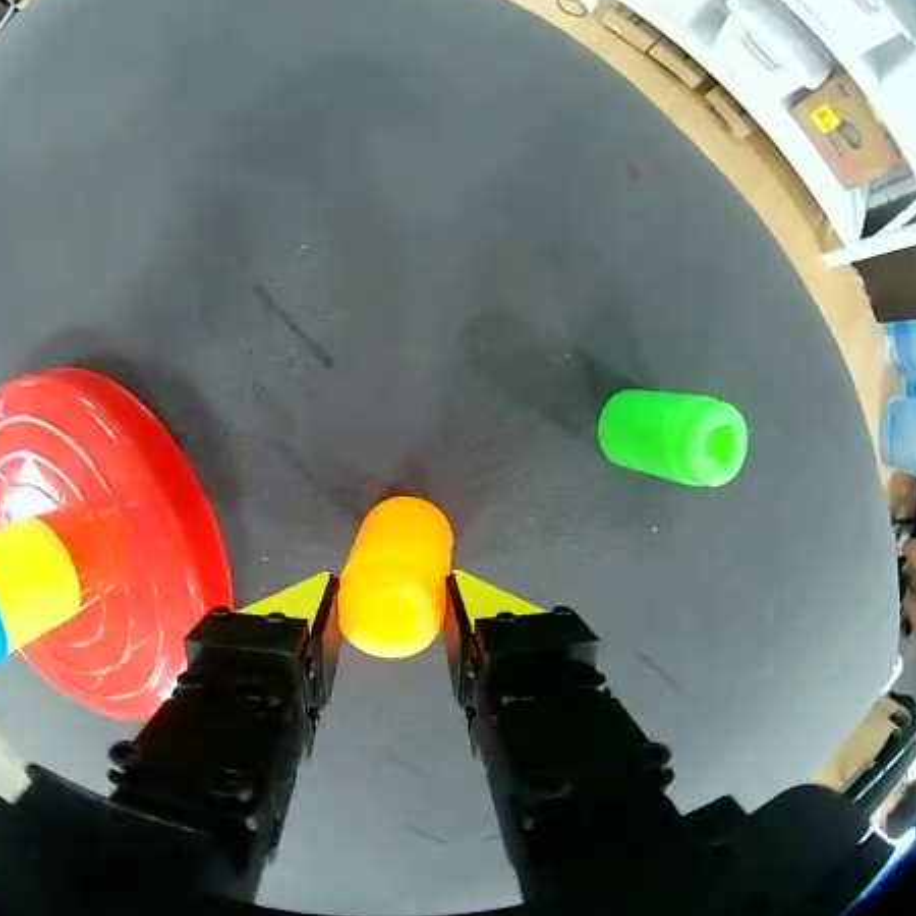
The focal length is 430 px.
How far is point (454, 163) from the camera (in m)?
0.135
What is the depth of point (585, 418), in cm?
14.1
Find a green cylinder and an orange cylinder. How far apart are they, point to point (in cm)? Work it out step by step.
Green cylinder: pixel (674, 438), depth: about 9.6 cm
Orange cylinder: pixel (395, 577), depth: about 9.5 cm
Gap in the image plane: about 7.8 cm
Depth gap = 9.6 - 9.5 = 0.1 cm
Total distance = sqrt(gap in the image plane^2 + depth gap^2) = sqrt(7.8^2 + 0.1^2) = 7.8 cm
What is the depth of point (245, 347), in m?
0.144
